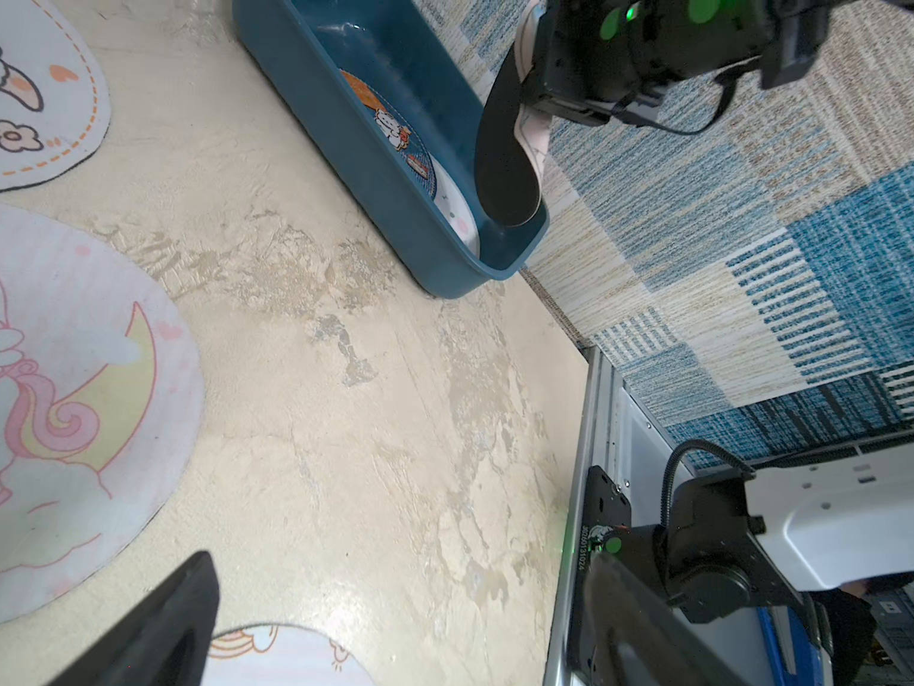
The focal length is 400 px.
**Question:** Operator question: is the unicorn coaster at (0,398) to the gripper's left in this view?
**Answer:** Yes

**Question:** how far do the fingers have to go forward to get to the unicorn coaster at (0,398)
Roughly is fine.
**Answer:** Something like 8 centimetres.

